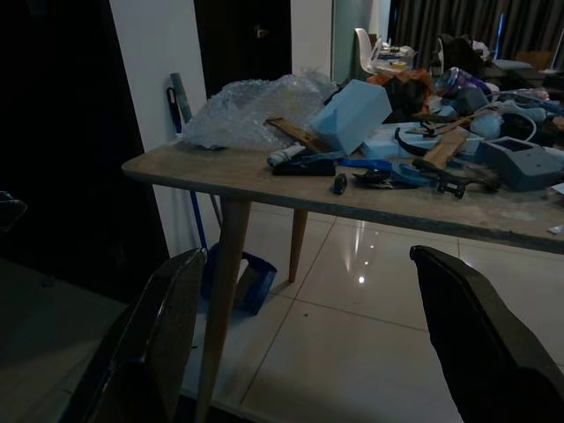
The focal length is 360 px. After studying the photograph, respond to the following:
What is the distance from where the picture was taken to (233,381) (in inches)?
40.63

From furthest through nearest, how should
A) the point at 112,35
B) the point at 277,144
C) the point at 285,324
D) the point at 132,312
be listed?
the point at 285,324
the point at 112,35
the point at 277,144
the point at 132,312

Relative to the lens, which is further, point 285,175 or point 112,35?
point 112,35

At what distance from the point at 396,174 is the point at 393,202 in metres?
0.072

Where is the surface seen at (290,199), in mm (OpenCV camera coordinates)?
(12, -8, 476)

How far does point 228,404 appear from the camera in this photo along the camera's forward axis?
964 millimetres

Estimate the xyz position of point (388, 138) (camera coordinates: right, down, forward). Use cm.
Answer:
(17.7, -11.1, 59.5)

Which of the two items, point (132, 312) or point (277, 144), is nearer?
point (132, 312)

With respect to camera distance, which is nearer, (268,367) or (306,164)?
(306,164)

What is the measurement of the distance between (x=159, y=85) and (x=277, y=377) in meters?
0.915

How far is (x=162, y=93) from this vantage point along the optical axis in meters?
1.060

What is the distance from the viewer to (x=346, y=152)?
0.576 metres

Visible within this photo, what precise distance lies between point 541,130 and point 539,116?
0.083 ft

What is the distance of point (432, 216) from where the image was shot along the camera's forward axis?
1.347 ft

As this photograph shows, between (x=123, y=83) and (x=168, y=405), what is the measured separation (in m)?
1.008

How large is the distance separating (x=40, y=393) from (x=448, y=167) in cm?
121.7

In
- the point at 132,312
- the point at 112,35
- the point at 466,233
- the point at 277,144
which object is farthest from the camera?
the point at 112,35

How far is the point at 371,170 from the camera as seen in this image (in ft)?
1.678

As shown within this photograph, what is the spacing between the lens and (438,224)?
0.404 m

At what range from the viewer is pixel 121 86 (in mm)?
933

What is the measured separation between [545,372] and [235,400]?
105.7cm

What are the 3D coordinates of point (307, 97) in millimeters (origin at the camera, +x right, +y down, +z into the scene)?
(49, -205, 678)

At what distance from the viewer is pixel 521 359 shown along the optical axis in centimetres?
6.6
